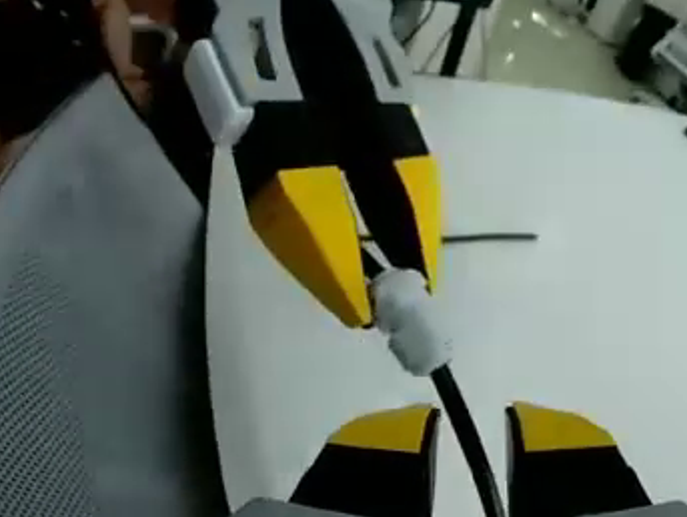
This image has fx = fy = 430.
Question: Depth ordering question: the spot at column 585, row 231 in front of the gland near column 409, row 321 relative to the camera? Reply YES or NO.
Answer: NO.

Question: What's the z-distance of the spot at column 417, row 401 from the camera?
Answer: 306 millimetres.

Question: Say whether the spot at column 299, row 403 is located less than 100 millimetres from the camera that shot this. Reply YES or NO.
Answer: NO.

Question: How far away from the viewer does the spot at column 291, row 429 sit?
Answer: 285 millimetres.

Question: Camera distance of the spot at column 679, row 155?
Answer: 607 millimetres.

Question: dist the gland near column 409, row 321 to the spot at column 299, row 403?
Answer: 207 millimetres.

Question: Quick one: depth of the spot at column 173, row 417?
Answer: 278 millimetres.

